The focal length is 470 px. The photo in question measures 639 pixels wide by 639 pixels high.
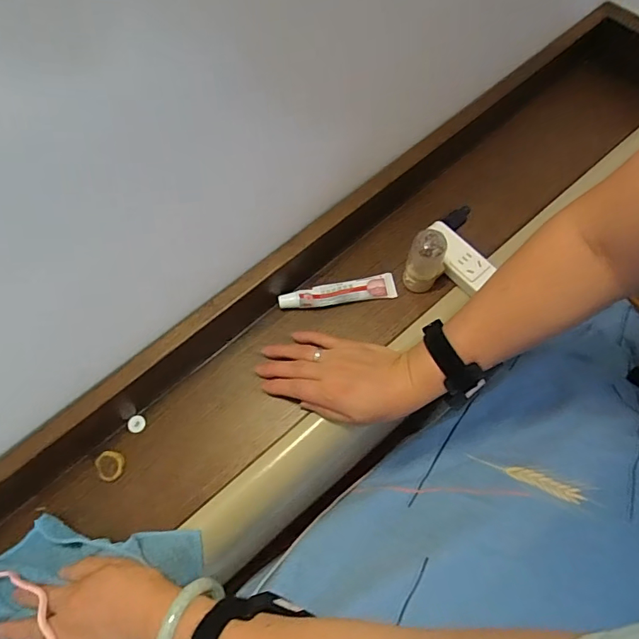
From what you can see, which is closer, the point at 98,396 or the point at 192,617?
the point at 192,617

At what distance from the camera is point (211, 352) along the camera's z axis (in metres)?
0.502

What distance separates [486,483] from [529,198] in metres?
0.350

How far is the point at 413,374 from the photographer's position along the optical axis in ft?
1.456

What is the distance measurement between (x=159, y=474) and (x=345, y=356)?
214mm

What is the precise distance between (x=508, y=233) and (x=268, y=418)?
0.338 meters

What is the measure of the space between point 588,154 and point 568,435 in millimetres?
355

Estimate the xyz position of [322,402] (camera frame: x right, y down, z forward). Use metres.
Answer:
(0.003, 0.079, 0.447)

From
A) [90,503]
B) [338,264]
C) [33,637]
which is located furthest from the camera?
[338,264]

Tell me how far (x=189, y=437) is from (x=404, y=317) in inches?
9.89

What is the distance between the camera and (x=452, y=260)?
50.1 centimetres

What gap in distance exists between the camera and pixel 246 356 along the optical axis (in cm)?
49.8

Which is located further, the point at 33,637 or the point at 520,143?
the point at 520,143

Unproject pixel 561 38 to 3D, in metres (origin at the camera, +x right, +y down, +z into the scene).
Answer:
(0.289, -0.335, 0.566)

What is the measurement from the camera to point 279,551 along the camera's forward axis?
1.972 feet

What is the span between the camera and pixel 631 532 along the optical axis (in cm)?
56.5

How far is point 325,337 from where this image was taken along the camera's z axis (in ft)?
1.571

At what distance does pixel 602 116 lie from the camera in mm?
594

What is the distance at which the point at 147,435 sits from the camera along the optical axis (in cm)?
47.0

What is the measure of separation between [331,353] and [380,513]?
25.1 centimetres

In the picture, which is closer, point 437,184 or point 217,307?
point 217,307

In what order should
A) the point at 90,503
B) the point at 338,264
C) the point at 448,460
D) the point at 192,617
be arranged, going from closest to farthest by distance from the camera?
the point at 192,617 < the point at 90,503 < the point at 338,264 < the point at 448,460

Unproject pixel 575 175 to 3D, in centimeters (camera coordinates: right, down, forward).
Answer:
(30.7, -17.2, 56.8)
